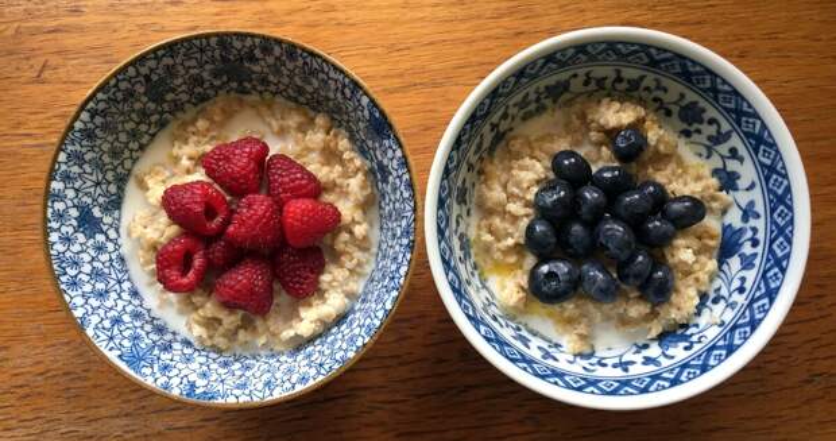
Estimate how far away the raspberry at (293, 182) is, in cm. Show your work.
Endpoints: (266, 184), (321, 185)
True span ≈ 2.3 cm
Span in the image = √((321 - 266)² + (185 - 184)²) = 55 px
Focal length ≈ 610 px
Depth = focal length · true span / span in the image = 610 · 2.3 / 55 = 25.5 cm
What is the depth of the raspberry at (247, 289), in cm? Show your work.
Endpoints: (213, 286), (273, 286)
True span ≈ 2.5 cm
Span in the image = 273 - 213 = 60 px
Depth = focal length · true span / span in the image = 610 · 2.5 / 60 = 25.4 cm
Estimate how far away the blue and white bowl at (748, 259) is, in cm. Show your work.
Endpoints: (424, 218), (812, 218)
True span ≈ 15.9 cm
Span in the image = 812 - 424 = 388 px
Depth = focal length · true span / span in the image = 610 · 15.9 / 388 = 25.0 cm
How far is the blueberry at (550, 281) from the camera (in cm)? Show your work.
Endpoints: (528, 280), (579, 280)
True span ≈ 2.1 cm
Span in the image = 579 - 528 = 51 px
Depth = focal length · true span / span in the image = 610 · 2.1 / 51 = 25.1 cm
